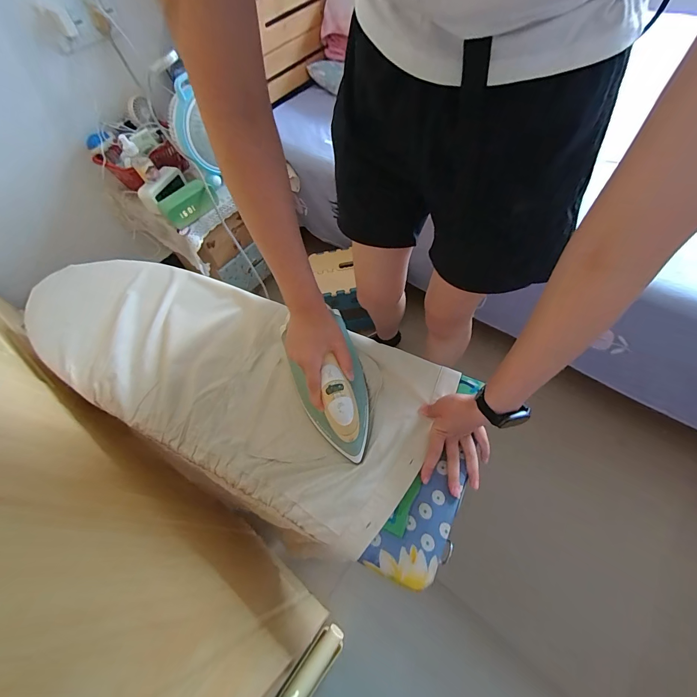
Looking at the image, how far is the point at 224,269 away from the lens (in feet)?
3.841

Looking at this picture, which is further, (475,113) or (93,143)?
(93,143)

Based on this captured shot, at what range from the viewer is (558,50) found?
296 mm

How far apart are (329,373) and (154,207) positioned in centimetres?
85.5

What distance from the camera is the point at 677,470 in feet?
3.466

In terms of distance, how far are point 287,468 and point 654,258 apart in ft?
1.475

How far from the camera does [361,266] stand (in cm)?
66.7

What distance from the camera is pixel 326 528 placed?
0.424m

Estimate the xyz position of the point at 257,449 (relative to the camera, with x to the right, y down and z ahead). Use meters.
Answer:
(-0.133, 0.148, 0.485)

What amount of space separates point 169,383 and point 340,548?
1.227 feet

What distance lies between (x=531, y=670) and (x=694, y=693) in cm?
35.6

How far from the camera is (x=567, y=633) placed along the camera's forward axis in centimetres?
93.6

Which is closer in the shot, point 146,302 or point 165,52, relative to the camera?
point 146,302

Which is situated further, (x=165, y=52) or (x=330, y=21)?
(x=330, y=21)

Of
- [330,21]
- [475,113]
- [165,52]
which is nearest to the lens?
[475,113]

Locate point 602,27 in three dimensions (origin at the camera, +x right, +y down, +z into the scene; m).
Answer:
(0.217, -0.275, 0.283)

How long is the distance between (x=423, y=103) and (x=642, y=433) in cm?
136.7

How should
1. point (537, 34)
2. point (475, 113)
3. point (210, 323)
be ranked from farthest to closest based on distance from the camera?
point (210, 323) → point (475, 113) → point (537, 34)

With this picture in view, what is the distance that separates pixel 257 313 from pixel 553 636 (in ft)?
4.000

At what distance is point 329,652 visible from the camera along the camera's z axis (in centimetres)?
71.3

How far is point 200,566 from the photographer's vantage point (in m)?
0.432

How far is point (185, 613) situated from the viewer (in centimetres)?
33.5

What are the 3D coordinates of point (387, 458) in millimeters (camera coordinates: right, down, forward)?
(55, 155, 467)
